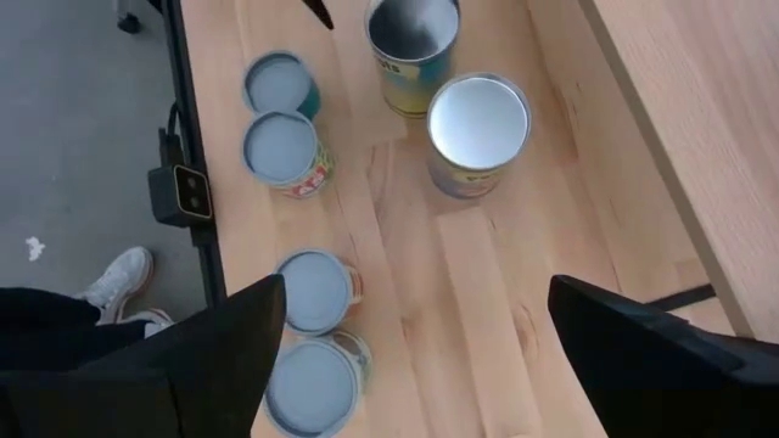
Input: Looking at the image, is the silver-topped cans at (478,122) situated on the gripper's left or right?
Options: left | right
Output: right
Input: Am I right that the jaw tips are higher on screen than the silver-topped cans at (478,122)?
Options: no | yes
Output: no
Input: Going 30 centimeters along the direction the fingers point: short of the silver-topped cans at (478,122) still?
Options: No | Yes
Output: No
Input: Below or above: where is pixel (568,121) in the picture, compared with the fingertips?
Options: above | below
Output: above
